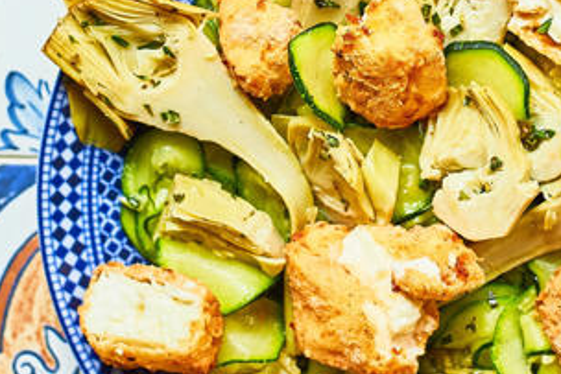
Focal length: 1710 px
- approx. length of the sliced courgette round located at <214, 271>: 4.3cm
